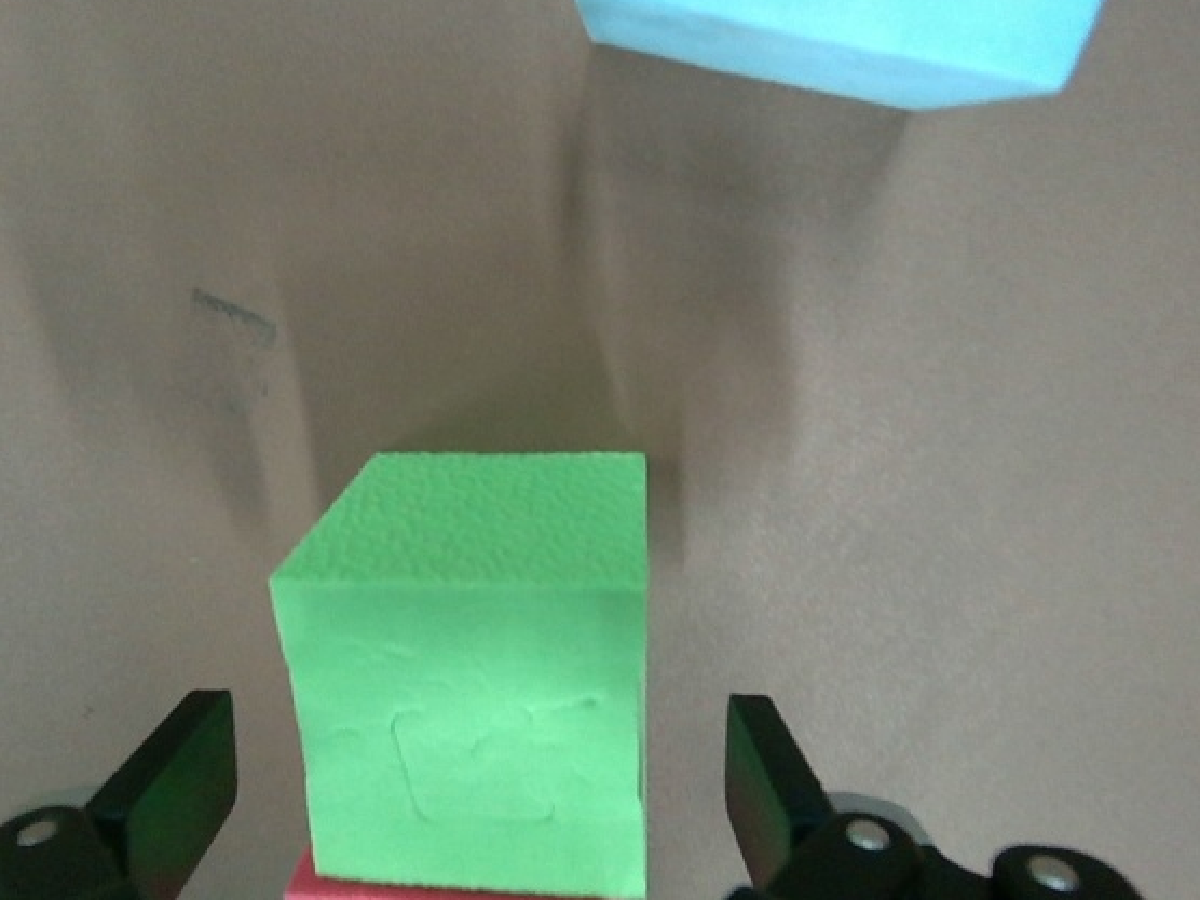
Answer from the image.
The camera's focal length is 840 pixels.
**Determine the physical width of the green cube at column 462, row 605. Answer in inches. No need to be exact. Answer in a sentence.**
The green cube at column 462, row 605 has a width of 2 in.

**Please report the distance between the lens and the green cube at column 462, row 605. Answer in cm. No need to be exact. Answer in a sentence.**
The distance from the camera to the green cube at column 462, row 605 is 13 cm.

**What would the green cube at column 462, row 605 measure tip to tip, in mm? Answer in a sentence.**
Physically, the green cube at column 462, row 605 is about 81 mm in length.

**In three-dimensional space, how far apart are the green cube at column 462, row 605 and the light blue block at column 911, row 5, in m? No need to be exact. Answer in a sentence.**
Taking depth into account, the green cube at column 462, row 605 and the light blue block at column 911, row 5 are 0.10 m apart.

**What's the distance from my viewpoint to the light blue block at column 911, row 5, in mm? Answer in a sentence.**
The light blue block at column 911, row 5 appears at a camera distance of 96 mm.

